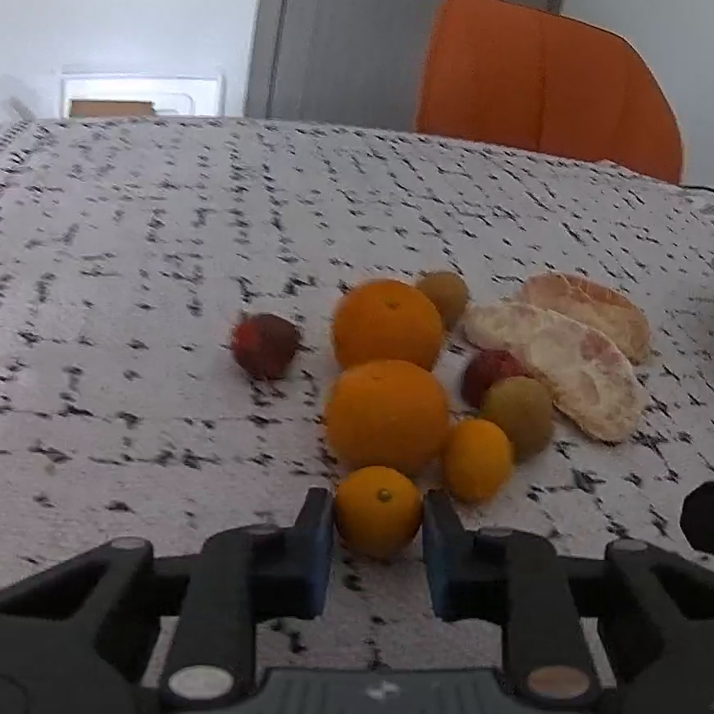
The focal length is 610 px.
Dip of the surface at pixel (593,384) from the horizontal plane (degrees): 16
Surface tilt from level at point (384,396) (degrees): 23
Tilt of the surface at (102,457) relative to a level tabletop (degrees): 0
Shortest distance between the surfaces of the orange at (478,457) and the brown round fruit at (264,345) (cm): 6.4
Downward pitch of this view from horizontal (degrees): 36
